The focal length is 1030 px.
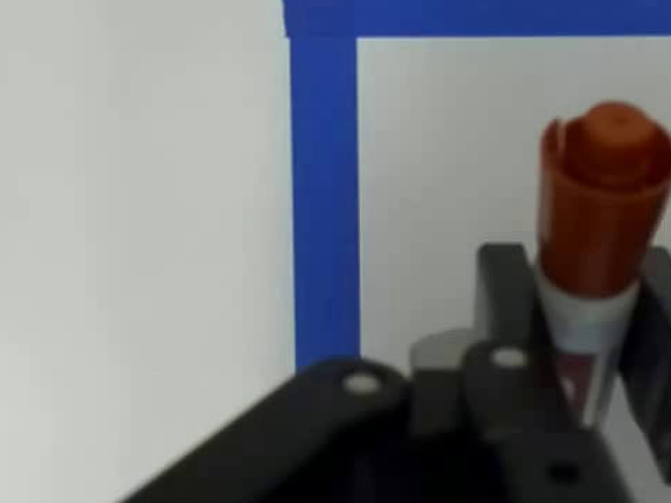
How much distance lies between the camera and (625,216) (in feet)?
0.443

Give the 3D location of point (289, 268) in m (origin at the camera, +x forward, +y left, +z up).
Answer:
(0.328, 0.014, -0.005)

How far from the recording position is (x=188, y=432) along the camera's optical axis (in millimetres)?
356

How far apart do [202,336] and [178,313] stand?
0.012 meters

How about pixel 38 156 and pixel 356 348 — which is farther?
pixel 38 156

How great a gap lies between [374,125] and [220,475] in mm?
212

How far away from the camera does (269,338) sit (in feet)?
1.100

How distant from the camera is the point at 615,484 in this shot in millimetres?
96

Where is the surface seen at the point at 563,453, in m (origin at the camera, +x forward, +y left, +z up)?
(0.100, -0.022, -0.020)

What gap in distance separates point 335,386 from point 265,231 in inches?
8.38

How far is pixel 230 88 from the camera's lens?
327 mm

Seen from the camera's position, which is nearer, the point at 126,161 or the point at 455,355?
the point at 455,355

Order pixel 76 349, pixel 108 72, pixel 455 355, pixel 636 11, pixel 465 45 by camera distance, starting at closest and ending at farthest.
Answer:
pixel 455 355 → pixel 636 11 → pixel 465 45 → pixel 108 72 → pixel 76 349

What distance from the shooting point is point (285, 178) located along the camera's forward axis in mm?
323

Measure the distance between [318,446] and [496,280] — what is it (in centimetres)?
5.3

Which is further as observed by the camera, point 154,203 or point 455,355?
point 154,203

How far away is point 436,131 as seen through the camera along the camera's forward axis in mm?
298

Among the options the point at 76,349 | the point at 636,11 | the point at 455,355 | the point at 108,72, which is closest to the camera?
the point at 455,355

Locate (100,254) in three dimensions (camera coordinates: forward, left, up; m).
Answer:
(0.361, 0.081, -0.001)

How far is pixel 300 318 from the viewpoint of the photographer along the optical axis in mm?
329

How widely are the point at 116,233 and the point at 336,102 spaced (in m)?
0.096

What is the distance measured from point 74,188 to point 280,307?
8.8cm

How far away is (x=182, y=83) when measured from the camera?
0.335 m
